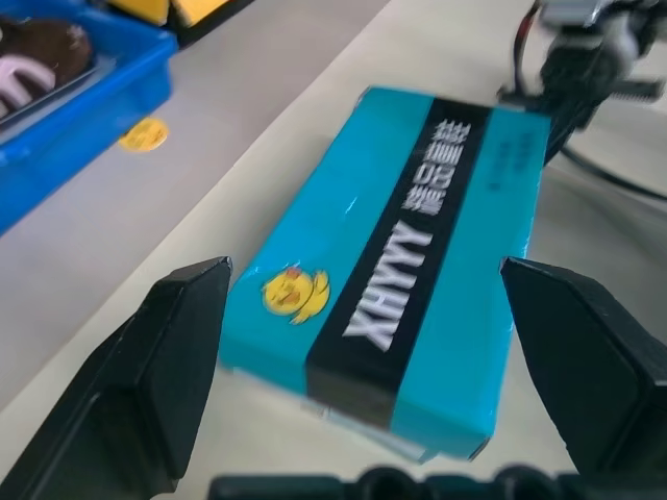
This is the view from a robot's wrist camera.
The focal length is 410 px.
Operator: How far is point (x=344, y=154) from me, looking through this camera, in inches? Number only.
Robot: 10.3
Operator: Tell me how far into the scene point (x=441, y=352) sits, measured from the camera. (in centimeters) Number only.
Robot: 18.4
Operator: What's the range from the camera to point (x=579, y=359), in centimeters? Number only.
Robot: 7.3
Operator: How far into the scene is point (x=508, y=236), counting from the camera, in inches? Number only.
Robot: 8.7
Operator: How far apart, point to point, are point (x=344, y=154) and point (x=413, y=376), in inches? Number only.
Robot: 5.7
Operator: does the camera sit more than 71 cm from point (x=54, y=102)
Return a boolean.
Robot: false
